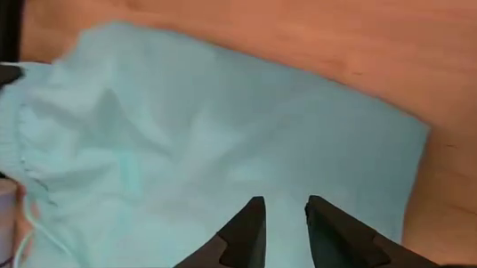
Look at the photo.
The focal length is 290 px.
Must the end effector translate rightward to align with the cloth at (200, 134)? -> no
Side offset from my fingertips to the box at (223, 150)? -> box not visible
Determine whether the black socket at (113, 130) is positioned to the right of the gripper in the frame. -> not found
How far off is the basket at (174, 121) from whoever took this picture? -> not in this picture
